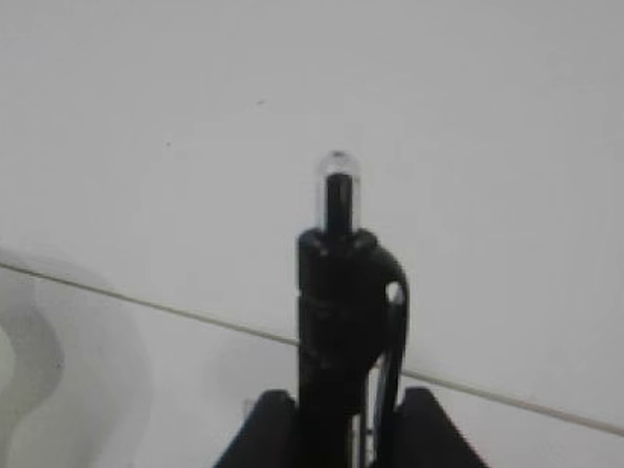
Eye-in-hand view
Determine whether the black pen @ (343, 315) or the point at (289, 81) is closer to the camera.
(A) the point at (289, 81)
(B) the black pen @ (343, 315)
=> B
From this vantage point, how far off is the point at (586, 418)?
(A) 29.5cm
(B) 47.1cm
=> A
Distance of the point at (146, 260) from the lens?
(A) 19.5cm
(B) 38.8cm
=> B
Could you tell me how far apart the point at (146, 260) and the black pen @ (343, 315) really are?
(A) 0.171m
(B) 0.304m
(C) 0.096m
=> B
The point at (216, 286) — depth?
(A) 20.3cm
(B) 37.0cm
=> B
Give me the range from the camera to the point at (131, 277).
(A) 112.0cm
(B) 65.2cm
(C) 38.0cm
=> C
